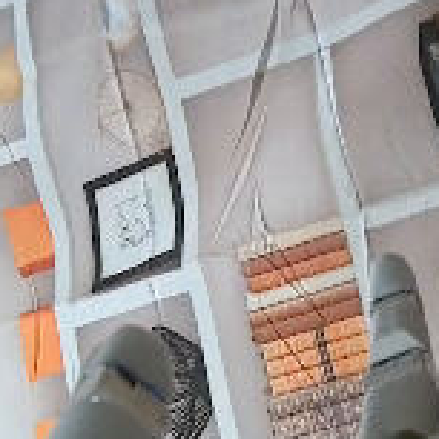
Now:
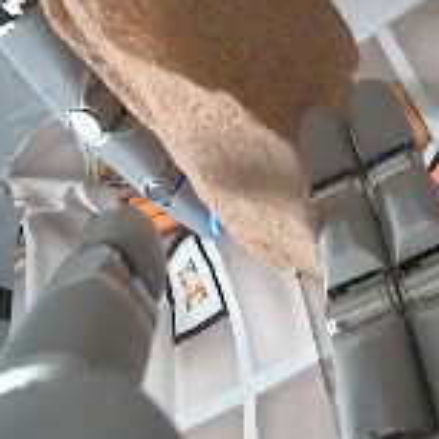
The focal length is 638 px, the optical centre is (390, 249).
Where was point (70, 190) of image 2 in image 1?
out of view
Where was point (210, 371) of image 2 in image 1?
out of view
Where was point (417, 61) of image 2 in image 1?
out of view
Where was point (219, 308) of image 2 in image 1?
out of view
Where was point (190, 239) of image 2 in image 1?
out of view
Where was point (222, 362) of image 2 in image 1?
out of view
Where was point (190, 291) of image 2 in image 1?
out of view
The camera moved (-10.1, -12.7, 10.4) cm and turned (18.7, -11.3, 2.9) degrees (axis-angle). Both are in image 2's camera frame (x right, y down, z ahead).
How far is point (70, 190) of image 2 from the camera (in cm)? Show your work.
Match in image 1: out of view, so can't triangulate
Depth ≈ 87.6 cm
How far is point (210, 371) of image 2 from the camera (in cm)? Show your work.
Match in image 1: out of view, so can't triangulate
Depth ≈ 68.7 cm
